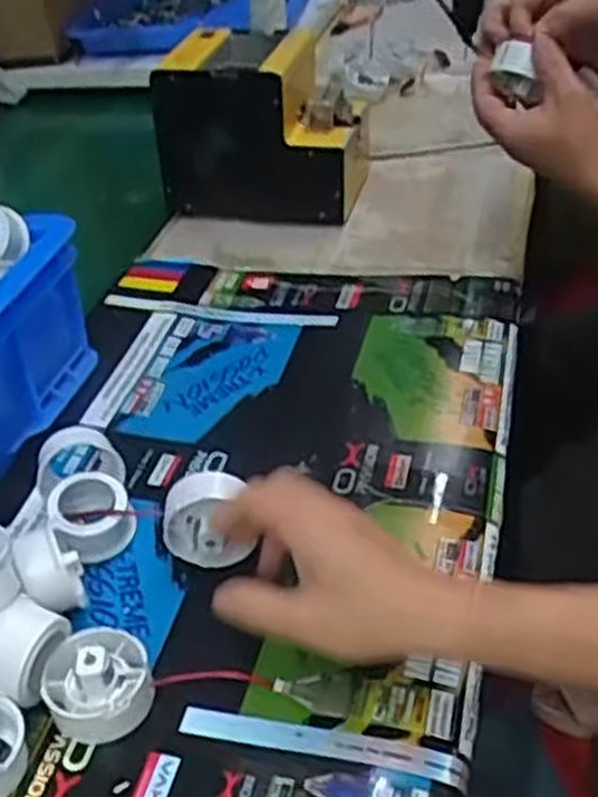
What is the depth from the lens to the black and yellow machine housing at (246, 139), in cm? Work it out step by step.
Edges: (154, 127), (367, 127)
Physical size across the line of sight ≈ 20.9 cm
Apparent size = 367 - 154 = 213 px
Focal length ≈ 900 px
Distance = focal length × physical size / apparent size = 900 × 20.9 / 213 = 88.3 cm
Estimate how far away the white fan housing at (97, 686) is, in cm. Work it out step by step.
Edges: (97, 627), (97, 745)
Physical size across the line of sight ≈ 6.1 cm
Apparent size = 745 - 627 = 118 px
Distance = focal length × physical size / apparent size = 900 × 6.1 / 118 = 46.5 cm
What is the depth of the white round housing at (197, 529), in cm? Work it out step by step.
Edges: (208, 470), (208, 570)
Physical size across the line of sight ≈ 5.8 cm
Apparent size = 570 - 470 = 100 px
Distance = focal length × physical size / apparent size = 900 × 5.8 / 100 = 52.2 cm
